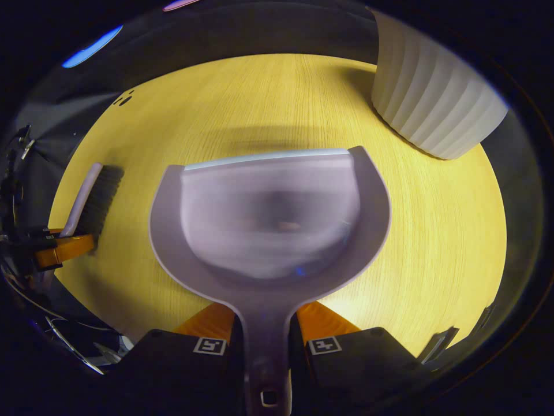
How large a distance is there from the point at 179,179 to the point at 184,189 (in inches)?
0.53

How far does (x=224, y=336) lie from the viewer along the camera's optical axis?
0.073 metres

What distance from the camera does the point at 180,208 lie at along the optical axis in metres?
0.172

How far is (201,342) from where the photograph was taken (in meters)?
0.059

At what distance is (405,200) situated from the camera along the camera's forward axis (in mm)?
196

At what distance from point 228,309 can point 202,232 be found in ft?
0.297

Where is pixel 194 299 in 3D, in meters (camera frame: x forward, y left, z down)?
(0.171, 0.092, 0.118)

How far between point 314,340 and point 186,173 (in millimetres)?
200

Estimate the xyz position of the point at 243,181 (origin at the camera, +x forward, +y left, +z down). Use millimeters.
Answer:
(179, 33, -30)

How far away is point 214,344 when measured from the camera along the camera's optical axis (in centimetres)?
6.0

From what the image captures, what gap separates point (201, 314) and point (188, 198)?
0.130 meters

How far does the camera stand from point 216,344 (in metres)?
0.060

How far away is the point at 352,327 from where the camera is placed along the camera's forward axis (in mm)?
79

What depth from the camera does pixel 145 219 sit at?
203 mm
